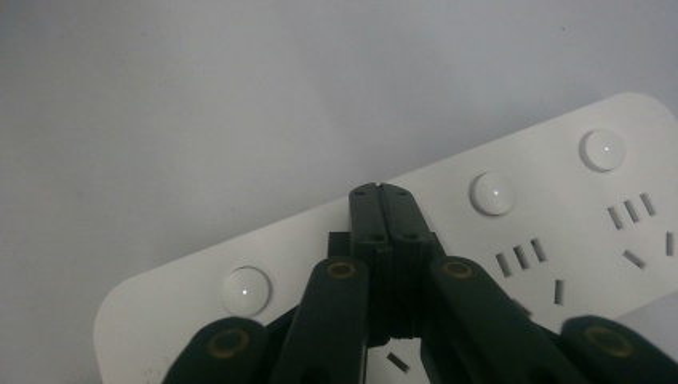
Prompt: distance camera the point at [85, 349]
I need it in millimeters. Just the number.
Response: 129

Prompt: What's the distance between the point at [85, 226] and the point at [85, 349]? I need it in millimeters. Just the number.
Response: 47

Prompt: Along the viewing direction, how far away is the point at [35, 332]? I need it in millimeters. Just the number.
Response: 130

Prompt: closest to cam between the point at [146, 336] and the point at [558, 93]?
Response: point at [146, 336]

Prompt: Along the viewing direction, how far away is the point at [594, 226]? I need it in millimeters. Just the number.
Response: 114

